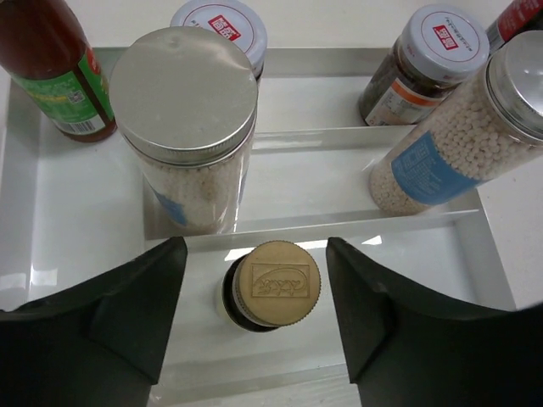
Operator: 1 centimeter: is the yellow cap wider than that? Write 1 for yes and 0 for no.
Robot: 1
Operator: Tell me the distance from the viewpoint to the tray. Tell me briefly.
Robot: 25.9 centimeters from the camera.
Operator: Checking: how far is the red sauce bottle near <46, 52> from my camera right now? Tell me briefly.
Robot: The depth is 18.5 centimeters.
